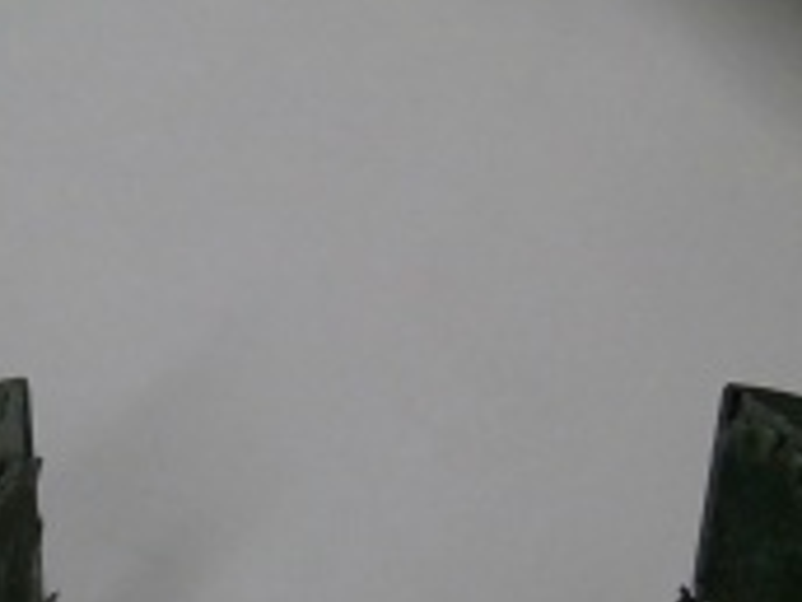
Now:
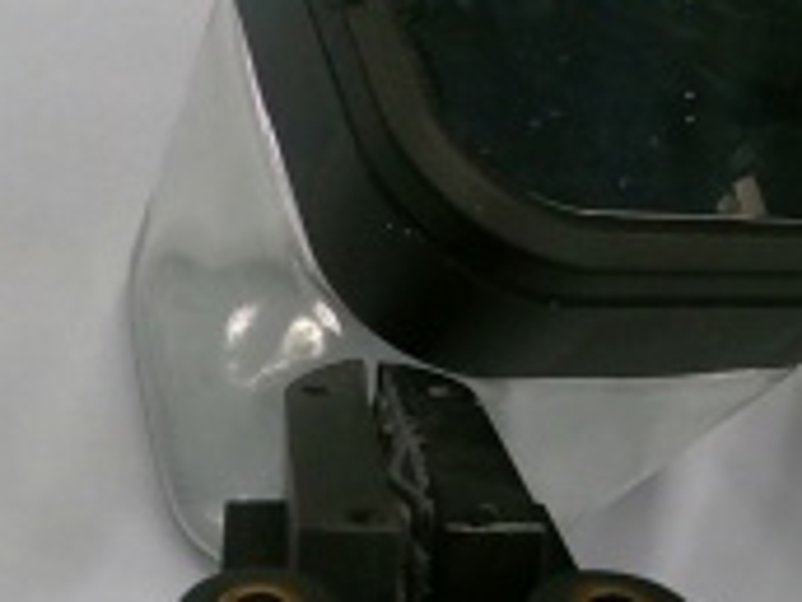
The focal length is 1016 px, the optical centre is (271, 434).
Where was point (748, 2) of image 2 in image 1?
out of view
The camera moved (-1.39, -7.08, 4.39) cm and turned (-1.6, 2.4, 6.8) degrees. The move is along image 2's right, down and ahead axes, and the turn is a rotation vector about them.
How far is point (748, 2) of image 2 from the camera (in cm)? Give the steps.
In image 1: out of view, so can't triangulate
Depth ≈ 11.3 cm
